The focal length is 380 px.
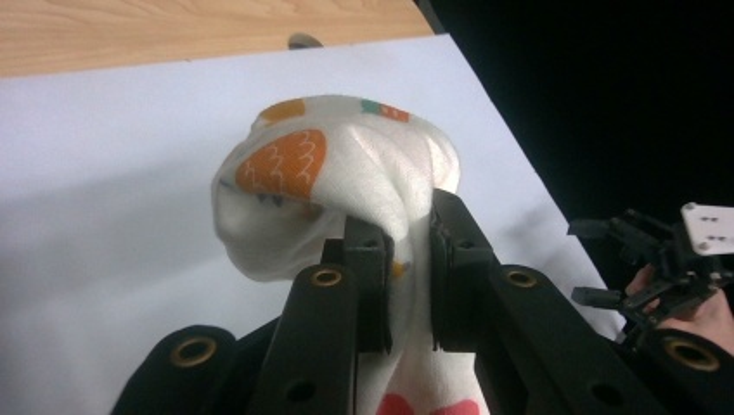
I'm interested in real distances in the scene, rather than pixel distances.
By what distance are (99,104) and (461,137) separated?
0.398 meters

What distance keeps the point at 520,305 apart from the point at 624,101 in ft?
2.395

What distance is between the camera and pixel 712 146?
58.3 cm

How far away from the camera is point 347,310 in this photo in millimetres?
64

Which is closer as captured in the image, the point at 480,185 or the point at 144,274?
the point at 144,274

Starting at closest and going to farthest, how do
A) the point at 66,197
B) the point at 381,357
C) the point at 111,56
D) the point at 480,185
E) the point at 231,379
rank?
the point at 231,379 < the point at 381,357 < the point at 66,197 < the point at 111,56 < the point at 480,185

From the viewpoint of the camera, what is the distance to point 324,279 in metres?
0.074

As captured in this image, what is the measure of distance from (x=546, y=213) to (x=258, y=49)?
1.433ft

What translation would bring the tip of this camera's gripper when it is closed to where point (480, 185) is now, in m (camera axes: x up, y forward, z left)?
(0.036, 0.372, -0.137)

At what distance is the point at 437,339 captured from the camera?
0.086 m

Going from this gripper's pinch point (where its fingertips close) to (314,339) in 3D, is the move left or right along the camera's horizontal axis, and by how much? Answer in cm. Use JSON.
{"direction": "left", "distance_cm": 1.8}

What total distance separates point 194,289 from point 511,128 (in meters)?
0.521

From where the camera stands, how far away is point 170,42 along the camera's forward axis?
0.368 metres

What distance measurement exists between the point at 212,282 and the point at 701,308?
0.474 meters

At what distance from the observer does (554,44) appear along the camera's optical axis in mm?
662

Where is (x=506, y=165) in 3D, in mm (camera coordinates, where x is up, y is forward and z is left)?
(60, 530, -196)

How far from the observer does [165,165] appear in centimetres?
30.6

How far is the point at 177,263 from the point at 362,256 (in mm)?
252

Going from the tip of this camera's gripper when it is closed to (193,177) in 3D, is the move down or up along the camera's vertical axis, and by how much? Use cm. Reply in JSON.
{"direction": "up", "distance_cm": 3.3}

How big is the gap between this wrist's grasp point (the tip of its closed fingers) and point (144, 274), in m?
0.236

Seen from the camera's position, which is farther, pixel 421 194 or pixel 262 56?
pixel 262 56

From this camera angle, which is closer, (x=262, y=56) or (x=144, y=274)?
(x=144, y=274)

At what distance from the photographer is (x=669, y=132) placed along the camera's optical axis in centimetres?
61.0

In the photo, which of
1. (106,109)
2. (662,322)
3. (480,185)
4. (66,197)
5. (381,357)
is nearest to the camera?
(381,357)

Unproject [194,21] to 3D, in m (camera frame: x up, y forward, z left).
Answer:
(0.195, 0.390, 0.180)

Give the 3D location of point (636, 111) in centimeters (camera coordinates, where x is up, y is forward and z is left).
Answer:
(16.3, 62.8, -45.3)

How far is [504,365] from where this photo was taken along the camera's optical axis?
67 mm
